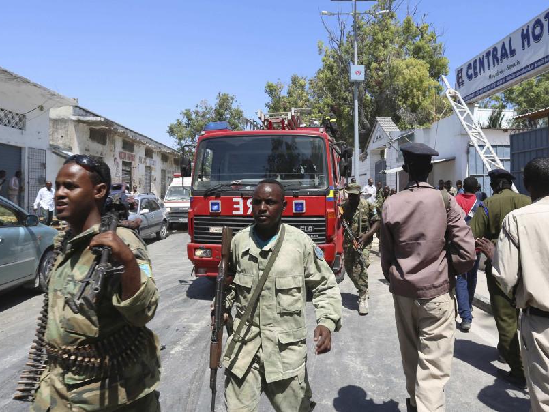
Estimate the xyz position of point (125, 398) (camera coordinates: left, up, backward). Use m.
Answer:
(0.58, -0.75, -1.65)

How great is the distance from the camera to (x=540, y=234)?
2.33 meters

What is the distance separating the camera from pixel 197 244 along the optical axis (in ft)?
19.4

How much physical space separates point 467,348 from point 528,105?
36961 millimetres

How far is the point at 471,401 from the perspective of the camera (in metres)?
3.24

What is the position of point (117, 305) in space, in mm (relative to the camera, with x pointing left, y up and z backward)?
(545, -347, -1468)

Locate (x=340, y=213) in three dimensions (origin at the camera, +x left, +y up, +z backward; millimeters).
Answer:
(-1011, -119, -6439)

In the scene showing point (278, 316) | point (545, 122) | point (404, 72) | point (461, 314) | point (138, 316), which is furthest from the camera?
point (404, 72)

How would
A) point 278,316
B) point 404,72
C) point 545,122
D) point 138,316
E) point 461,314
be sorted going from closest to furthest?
point 138,316 → point 278,316 → point 461,314 → point 545,122 → point 404,72

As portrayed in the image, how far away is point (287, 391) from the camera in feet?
6.96

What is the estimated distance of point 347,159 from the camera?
268 inches

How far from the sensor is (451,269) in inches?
109

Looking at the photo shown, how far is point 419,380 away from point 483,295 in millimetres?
4235

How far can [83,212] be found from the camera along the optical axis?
1.72 meters

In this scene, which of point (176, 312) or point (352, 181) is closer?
point (176, 312)

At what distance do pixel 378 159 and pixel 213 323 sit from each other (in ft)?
80.4

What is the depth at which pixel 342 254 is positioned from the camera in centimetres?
658

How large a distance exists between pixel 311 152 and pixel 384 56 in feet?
78.3

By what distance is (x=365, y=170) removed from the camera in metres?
27.3

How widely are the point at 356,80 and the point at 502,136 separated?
5.57m

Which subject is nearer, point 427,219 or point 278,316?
point 278,316

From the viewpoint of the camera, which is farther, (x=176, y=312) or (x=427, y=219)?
(x=176, y=312)

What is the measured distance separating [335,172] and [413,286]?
4121 millimetres
